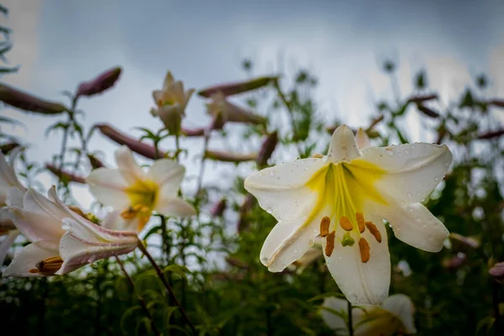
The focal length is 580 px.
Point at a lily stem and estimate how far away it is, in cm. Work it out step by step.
Position in the image: (165, 283)
Opposite edges: (139, 239), (196, 333)
Apparent size = √((196 - 139)² + (333 - 239)²) = 110 px
Real size ≈ 7.7 cm
Distance from the camera = focal length × real size / apparent size = 580 × 7.7 / 110 = 40.6 cm
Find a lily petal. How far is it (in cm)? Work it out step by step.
Position in the image: (409, 169)
Opposite edges: (354, 162), (448, 167)
Apparent size = √((448 - 354)² + (167 - 162)²) = 94 px
Real size ≈ 6.7 cm
Distance from the camera = focal length × real size / apparent size = 580 × 6.7 / 94 = 41.3 cm
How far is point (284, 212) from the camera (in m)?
0.418
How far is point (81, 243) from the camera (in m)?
0.367
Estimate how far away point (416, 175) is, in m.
0.409
